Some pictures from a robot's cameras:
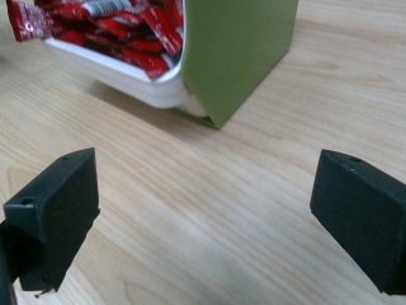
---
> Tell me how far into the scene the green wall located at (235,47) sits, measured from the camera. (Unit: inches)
6.6
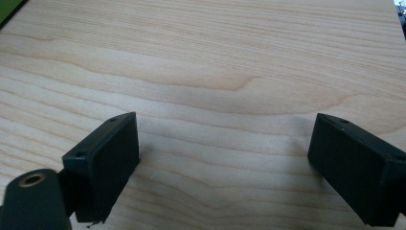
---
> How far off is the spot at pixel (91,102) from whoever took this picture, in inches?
4.5
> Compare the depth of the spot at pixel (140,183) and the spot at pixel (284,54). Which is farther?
spot at pixel (284,54)
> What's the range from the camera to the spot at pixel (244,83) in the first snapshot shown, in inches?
7.8
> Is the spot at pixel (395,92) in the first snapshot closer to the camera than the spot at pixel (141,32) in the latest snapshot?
no
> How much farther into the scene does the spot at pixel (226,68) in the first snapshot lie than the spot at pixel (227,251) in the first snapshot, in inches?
0.9
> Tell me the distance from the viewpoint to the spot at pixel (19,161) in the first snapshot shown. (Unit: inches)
7.6
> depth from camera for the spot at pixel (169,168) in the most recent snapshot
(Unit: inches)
3.8
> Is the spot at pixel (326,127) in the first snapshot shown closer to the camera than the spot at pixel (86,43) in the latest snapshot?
no
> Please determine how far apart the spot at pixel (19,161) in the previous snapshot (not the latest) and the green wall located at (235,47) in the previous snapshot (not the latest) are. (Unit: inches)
6.8
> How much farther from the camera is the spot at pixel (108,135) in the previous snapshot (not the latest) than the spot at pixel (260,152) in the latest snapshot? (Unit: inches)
4.1
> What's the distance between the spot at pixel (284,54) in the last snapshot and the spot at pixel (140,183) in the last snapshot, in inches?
4.4
